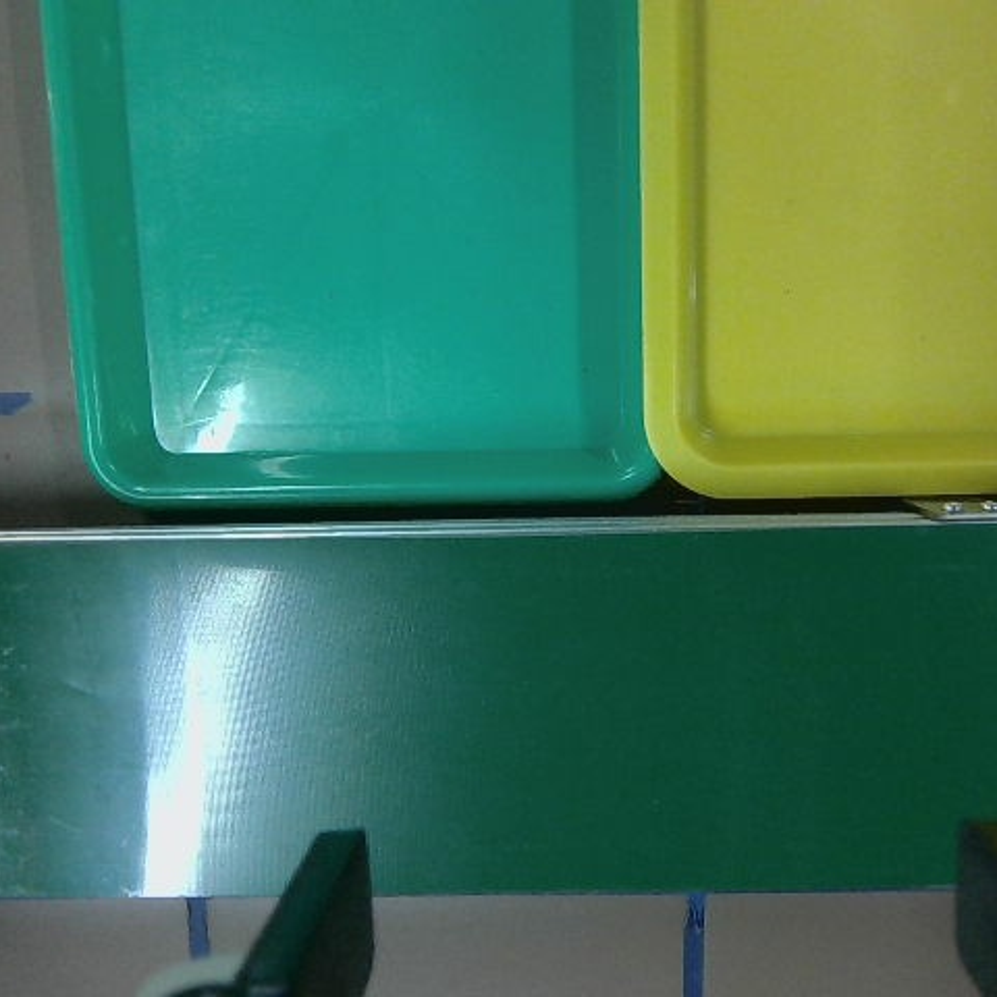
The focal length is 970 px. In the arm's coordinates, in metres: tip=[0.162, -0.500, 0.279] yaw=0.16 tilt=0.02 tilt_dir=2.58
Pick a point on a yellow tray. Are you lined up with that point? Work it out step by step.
Yellow tray: at (944, 223)
Going straight down, the gripper lands at: (625, 592)
Error right in the image ~ 0.141 m
Error up in the image ~ 0.146 m
Image right, in the arm's axes = (cos(yaw), sin(yaw)) = (cos(0.16), sin(0.16)) = (0.987, 0.159)
Image up, in the arm's axes = (-sin(yaw), cos(yaw)) = (-0.159, 0.987)
Move = error right * image right + error up * image up = 0.141 * (0.987, 0.159) + 0.146 * (-0.159, 0.987) = (0.116, 0.167) m
Target = tip + move = (0.162, -0.500) + (0.116, 0.167) = (0.278, -0.333) m
Length of the move = sqrt(0.116**2 + 0.167**2) = 0.203 m
Lined up (within 0.02 m)? 0.203 >= 0.02, so no
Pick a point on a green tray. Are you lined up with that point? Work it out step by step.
Green tray: at (347, 219)
Going straight down, the gripper lands at: (625, 592)
Error right in the image ~ -0.115 m
Error up in the image ~ 0.155 m
Image right, in the arm's axes = (cos(yaw), sin(yaw)) = (cos(0.16), sin(0.16)) = (0.987, 0.159)
Image up, in the arm's axes = (-sin(yaw), cos(yaw)) = (-0.159, 0.987)
Move = error right * image right + error up * image up = -0.115 * (0.987, 0.159) + 0.155 * (-0.159, 0.987) = (-0.138, 0.135) m
Target = tip + move = (0.162, -0.500) + (-0.138, 0.135) = (0.024, -0.365) m
Length of the move = sqrt((-0.138)**2 + 0.135**2) = 0.193 m
Lined up (within 0.02 m)? 0.193 >= 0.02, so no
